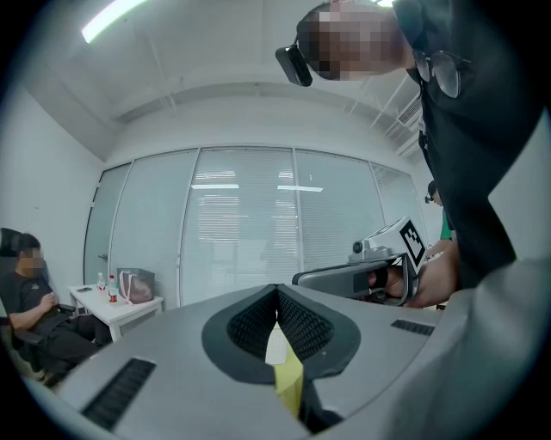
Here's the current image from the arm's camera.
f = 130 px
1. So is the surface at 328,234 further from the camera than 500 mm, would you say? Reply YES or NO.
YES.
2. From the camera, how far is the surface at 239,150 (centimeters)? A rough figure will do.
About 136 cm.
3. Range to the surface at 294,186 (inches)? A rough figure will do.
About 51 in.
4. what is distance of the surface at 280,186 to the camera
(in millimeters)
About 1275 mm.
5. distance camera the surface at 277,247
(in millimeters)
About 1125 mm.
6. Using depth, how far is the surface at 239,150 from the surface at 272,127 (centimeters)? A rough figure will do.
About 59 cm.
